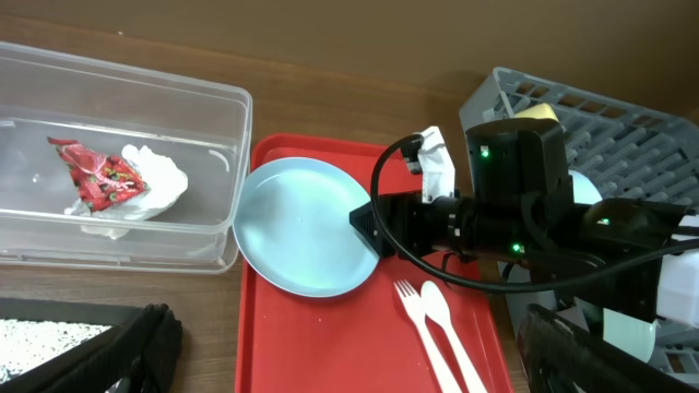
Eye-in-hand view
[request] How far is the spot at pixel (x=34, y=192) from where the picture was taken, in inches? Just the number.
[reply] 14.8
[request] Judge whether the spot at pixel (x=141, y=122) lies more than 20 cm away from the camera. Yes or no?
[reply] yes
